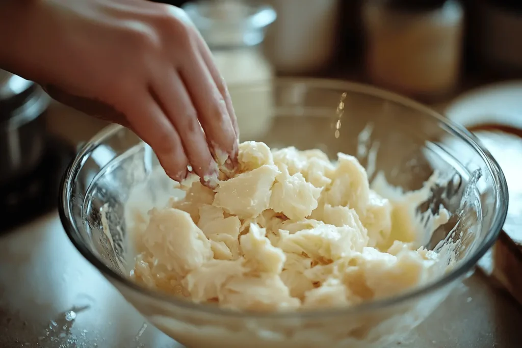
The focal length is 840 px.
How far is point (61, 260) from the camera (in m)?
0.594
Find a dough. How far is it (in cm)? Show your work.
Position in the image: (287, 235)
Edge pixels: (138, 243), (446, 219)
Apparent span = √((446 - 138)² + (243 - 219)²) = 309 px
Actual span ≈ 17.6 cm
Distance = focal length × actual span / apparent span = 840 × 17.6 / 309 = 47.8 cm
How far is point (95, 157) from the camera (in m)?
0.536
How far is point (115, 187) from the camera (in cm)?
54.6
